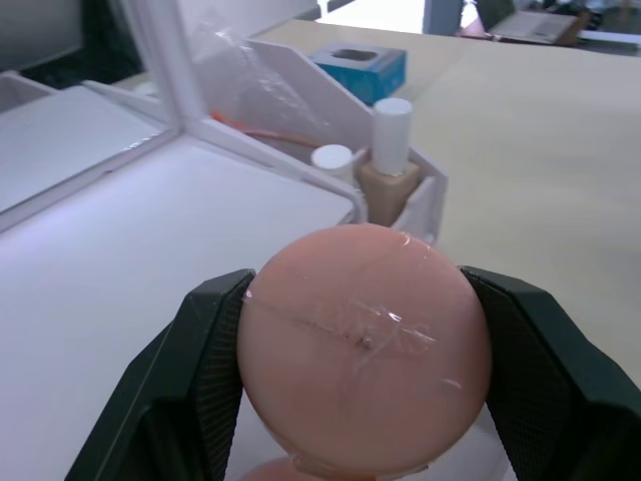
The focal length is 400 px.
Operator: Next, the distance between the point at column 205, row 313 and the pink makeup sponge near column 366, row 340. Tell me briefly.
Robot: Close to 1.3 in.
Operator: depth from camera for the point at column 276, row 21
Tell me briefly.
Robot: About 33.1 in.
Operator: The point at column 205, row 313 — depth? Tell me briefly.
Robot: That's 2.9 in.
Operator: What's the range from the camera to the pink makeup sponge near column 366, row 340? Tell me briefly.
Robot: 3.1 in from the camera.
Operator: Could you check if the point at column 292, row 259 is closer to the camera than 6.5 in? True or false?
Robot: true
